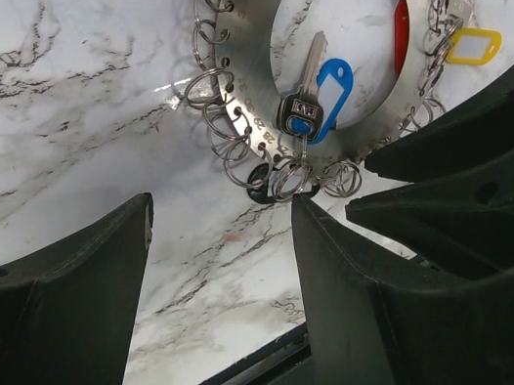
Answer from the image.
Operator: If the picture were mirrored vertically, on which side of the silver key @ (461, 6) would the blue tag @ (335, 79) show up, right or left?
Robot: Left.
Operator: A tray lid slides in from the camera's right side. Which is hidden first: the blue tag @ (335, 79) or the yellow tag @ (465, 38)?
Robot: The yellow tag.
